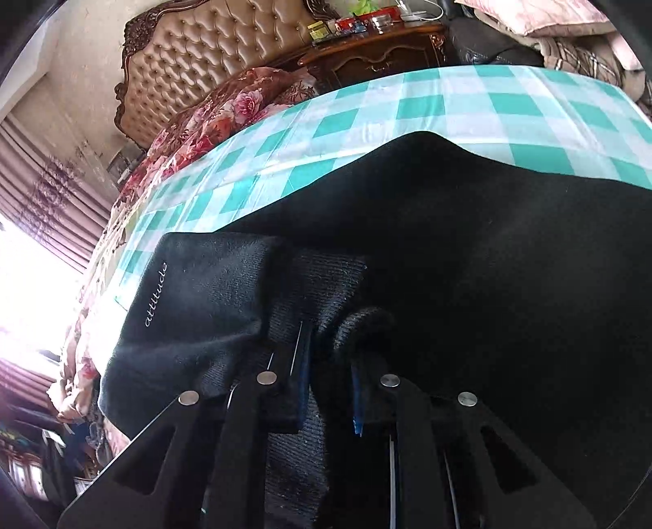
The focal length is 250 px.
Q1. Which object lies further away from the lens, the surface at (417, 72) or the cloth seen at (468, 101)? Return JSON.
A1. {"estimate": "surface at (417, 72)"}

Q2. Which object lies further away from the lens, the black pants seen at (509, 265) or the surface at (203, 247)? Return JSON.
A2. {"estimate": "surface at (203, 247)"}

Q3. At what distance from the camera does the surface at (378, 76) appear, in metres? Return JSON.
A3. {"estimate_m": 0.714}

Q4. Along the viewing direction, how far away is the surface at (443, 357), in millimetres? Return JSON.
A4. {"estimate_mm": 107}

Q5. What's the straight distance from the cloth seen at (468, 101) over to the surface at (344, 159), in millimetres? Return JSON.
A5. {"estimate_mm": 159}

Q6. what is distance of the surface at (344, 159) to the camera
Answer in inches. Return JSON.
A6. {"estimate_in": 9.2}

